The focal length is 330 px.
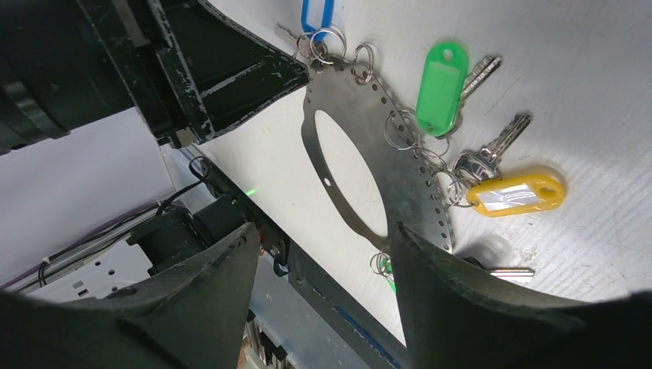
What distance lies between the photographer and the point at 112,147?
2.036 feet

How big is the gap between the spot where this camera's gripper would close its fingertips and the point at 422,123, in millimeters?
88

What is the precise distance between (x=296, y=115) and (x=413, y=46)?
0.130 m

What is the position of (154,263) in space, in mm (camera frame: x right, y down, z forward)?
(-209, 92, 400)

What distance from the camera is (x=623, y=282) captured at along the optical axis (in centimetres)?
15.5

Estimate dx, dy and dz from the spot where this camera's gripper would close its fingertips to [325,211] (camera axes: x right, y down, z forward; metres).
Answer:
(0.000, 0.006, 0.176)

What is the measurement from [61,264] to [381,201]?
2.317 feet

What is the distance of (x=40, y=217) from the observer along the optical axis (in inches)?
23.38

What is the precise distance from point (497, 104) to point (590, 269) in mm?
95

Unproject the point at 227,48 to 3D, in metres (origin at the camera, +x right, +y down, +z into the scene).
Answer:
(-0.050, -0.069, 0.165)

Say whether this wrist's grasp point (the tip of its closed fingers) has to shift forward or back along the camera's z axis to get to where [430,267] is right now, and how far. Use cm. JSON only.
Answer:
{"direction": "back", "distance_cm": 5.8}

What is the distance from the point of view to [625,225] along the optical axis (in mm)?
143

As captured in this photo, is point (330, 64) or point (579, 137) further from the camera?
point (330, 64)

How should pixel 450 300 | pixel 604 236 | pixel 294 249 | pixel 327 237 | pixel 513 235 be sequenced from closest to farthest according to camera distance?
1. pixel 450 300
2. pixel 604 236
3. pixel 513 235
4. pixel 327 237
5. pixel 294 249

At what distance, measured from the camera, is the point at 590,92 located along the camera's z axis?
0.129m

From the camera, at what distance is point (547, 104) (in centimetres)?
14.1

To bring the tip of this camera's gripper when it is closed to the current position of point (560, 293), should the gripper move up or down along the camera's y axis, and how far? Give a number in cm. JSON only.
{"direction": "down", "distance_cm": 4.1}

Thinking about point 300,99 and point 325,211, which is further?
point 325,211

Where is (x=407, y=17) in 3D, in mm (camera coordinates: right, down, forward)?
(41, -86, 167)

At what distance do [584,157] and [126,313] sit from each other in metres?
0.171

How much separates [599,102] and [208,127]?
0.571ft

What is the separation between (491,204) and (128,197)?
744 millimetres

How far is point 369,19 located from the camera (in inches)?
7.22

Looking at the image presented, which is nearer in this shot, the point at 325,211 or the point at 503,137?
the point at 503,137

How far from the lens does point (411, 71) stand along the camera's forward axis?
0.181m

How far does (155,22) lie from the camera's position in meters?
0.137

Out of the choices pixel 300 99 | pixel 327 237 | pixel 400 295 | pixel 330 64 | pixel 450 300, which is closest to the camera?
pixel 450 300
